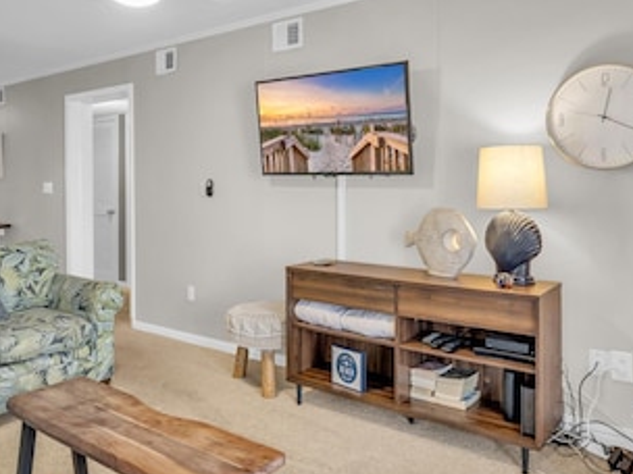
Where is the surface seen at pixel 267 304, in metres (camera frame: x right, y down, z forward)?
(-0.33, 0.42, 3.74)

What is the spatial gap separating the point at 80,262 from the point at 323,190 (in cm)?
286

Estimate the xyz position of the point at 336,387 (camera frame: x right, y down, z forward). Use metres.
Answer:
(0.09, 0.80, 3.24)

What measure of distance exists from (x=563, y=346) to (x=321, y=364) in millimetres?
1291

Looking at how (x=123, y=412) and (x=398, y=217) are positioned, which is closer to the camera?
(x=123, y=412)

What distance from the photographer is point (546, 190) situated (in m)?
2.90

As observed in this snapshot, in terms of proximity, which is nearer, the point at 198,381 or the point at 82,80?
the point at 198,381

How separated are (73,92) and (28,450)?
385 cm

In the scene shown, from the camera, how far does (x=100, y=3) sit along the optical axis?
136 inches

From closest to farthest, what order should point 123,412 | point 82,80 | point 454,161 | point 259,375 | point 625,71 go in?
point 123,412 → point 625,71 → point 454,161 → point 259,375 → point 82,80

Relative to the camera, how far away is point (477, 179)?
3.04m

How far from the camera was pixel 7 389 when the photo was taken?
9.52 ft

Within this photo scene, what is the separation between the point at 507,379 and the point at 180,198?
2.73m

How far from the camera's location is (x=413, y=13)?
3.30 metres

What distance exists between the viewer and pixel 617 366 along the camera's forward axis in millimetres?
2892

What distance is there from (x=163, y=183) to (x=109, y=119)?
93.2 inches

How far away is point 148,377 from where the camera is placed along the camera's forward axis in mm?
3745

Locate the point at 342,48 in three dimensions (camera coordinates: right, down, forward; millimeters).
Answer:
(149, -1179, 3582)

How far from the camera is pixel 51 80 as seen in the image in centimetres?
536

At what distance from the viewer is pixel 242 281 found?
4.20 metres

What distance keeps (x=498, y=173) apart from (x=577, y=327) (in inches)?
34.1

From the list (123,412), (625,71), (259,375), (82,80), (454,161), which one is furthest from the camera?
(82,80)

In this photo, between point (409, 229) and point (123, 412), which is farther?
point (409, 229)
